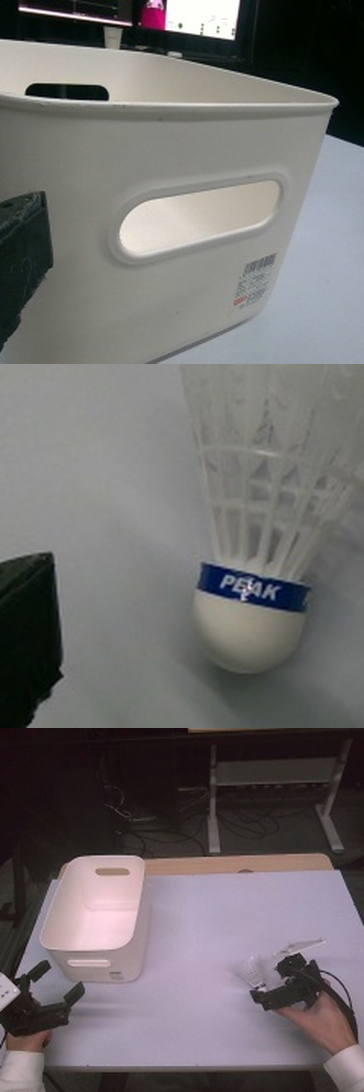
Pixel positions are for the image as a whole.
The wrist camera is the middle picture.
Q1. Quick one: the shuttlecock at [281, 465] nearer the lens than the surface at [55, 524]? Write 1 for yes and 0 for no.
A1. 1

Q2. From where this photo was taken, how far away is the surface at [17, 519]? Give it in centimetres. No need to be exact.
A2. around 16 cm

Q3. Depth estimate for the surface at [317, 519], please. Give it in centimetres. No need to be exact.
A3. around 10 cm

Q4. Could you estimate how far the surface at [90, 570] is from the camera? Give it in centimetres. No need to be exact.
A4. around 14 cm

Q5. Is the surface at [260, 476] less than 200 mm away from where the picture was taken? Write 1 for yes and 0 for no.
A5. 1

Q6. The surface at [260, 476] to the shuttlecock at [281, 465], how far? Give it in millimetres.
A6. around 6 mm

